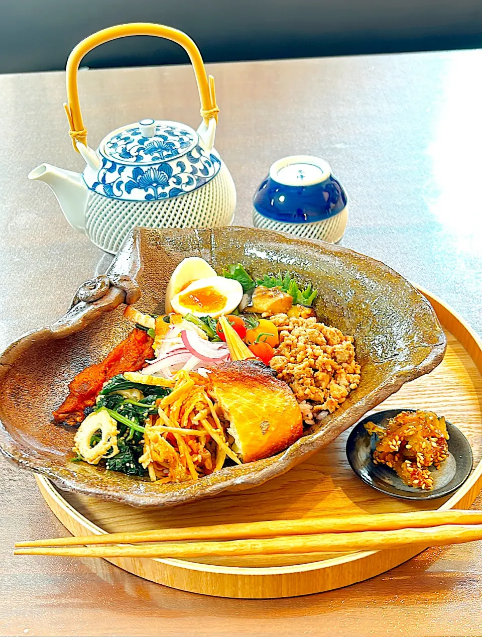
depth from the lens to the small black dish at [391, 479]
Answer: Roughly 70.5 centimeters
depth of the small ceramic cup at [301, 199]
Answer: Roughly 92.8 centimeters
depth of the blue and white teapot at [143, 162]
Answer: Roughly 89.3 centimeters
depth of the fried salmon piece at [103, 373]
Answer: Roughly 77.0 centimeters
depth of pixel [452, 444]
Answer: Roughly 72.7 centimeters
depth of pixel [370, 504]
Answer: Roughly 70.2 centimeters
